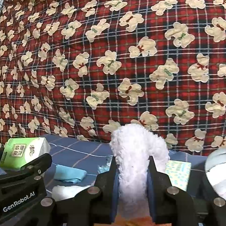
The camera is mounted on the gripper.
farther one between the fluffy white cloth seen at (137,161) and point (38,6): Point (38,6).
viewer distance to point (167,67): 371 millimeters.
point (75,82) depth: 489 millimeters.
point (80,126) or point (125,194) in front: Point (125,194).
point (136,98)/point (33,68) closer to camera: Point (136,98).
